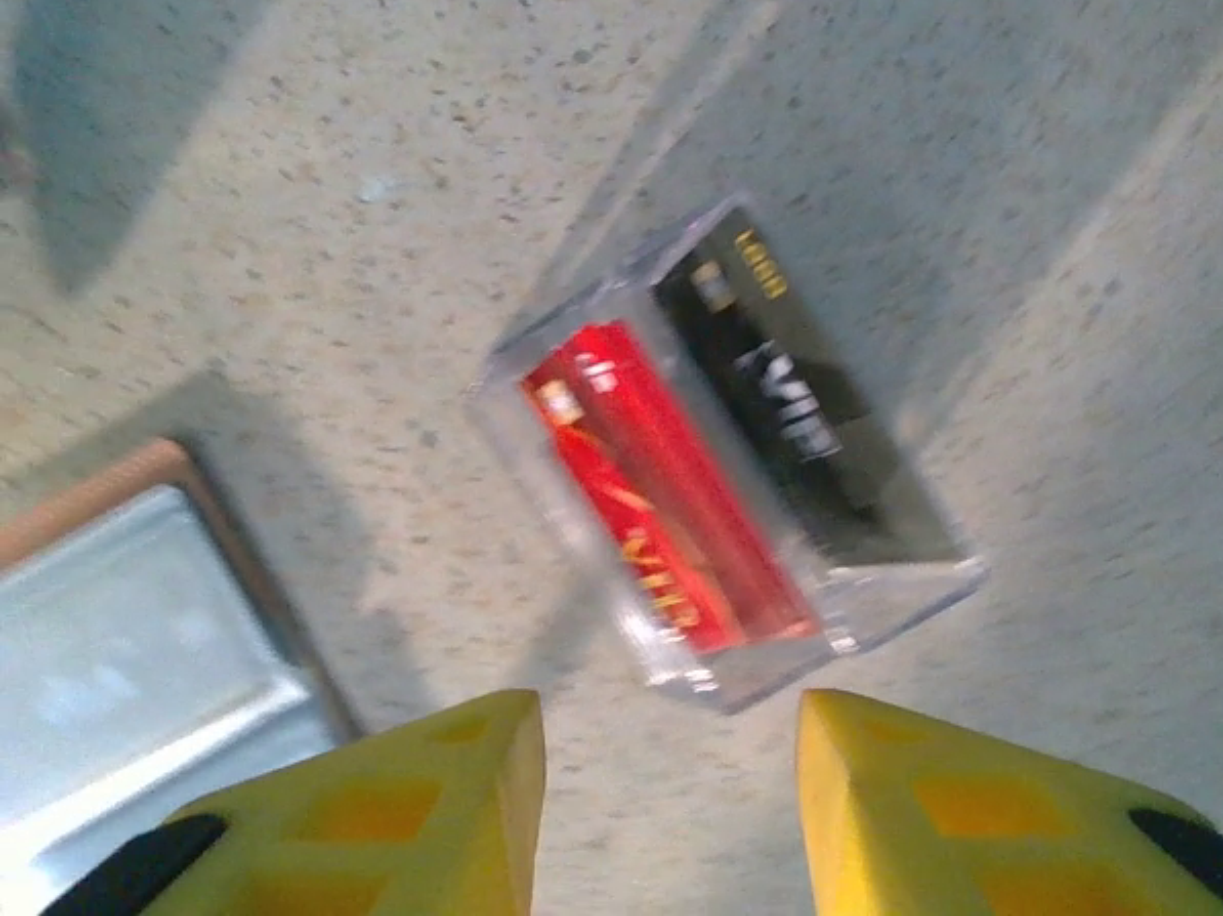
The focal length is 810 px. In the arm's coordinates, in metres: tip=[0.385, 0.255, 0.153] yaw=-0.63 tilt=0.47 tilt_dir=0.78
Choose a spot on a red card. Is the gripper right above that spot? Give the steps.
Red card: pixel (646, 494)
Spot straight below the gripper: (634, 571)
Offset right in the picture ≈ 0.003 m
Offset up in the picture ≈ 0.021 m
Picture right, in the arm's axes = (cos(yaw), sin(yaw)) = (cos(-0.63), sin(-0.63)) = (0.808, -0.589)
Picture up, in the arm's axes = (-sin(yaw), cos(yaw)) = (0.589, 0.808)
Move = offset right * picture right + offset up * picture up = 0.003 * (0.808, -0.589) + 0.021 * (0.589, 0.808) = (0.015, 0.015) m
Goal = tip + move = (0.385, 0.255) + (0.015, 0.015) = (0.400, 0.270) m
Distance to move = sqrt(0.015^2 + 0.015^2) = 0.021 m
Lined up (within 0.02 m)? 0.021 >= 0.02, so no
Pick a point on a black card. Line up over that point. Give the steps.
Black card: pixel (810, 406)
Spot straight below the gripper: (634, 571)
Offset right in the picture ≈ 0.039 m
Offset up in the picture ≈ 0.041 m
Picture right, in the arm's axes = (cos(yaw), sin(yaw)) = (cos(-0.63), sin(-0.63)) = (0.808, -0.589)
Picture up, in the arm's axes = (-sin(yaw), cos(yaw)) = (0.589, 0.808)
Move = offset right * picture right + offset up * picture up = 0.039 * (0.808, -0.589) + 0.041 * (0.589, 0.808) = (0.056, 0.010) m
Goal = tip + move = (0.385, 0.255) + (0.056, 0.010) = (0.441, 0.265) m
Distance to move = sqrt(0.056^2 + 0.010^2) = 0.057 m
Lined up to begin with (within 0.02 m)? 0.057 >= 0.02, so no
